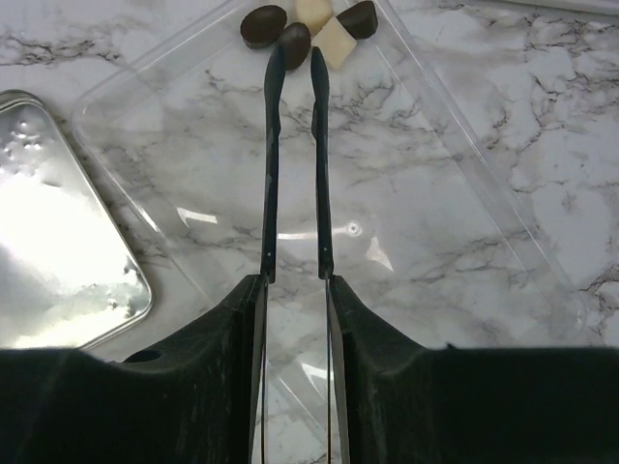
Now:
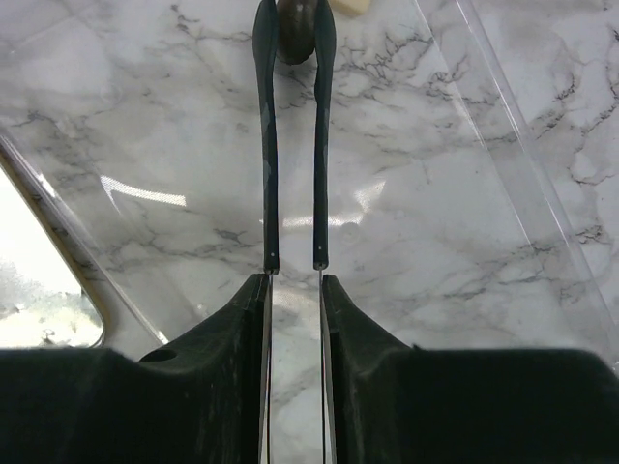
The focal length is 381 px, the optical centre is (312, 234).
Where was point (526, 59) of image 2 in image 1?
[466, 99]
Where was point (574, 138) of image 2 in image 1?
[509, 157]
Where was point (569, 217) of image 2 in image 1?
[510, 218]
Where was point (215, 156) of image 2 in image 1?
[234, 173]
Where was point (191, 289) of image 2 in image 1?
[216, 271]
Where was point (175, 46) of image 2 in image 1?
[207, 97]
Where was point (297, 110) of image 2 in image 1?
[293, 139]
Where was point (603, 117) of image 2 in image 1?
[532, 141]
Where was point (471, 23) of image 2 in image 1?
[422, 74]
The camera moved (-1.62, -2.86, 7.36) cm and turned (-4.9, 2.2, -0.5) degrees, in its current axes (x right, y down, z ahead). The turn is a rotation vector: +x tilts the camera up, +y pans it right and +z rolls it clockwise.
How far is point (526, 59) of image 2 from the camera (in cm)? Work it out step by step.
Same point in image 1: (466, 99)
Lens distortion: small
Corrected for the turn = (466, 99) rotated by (4.9, -2.2, 0.5) degrees = (456, 65)
Shift in x = 456 - 526 = -70 px
Pixels from centre = 456 - 312 = 144 px
Depth = (focal length * move right - pixels from centre * move ahead) / shift = (381 * (-1.62) - 144 * 7.36) / (-70) = (-617.22 - 1059.84) / (-70) = -1677.06 / (-70) = 24.0 cm
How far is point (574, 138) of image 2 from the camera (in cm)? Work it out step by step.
Same point in image 1: (509, 157)
Lens distortion: small
Corrected for the turn = (509, 157) rotated by (4.9, -2.2, 0.5) degrees = (495, 126)
Shift in x = 495 - 574 = -79 px
Pixels from centre = 495 - 312 = 183 px
Depth = (focal length * move right - pixels from centre * move ahead) / shift = (381 * (-1.62) - 183 * 7.36) / (-79) = (-617.22 - 1346.88) / (-79) = -1964.1 / (-79) = 24.9 cm
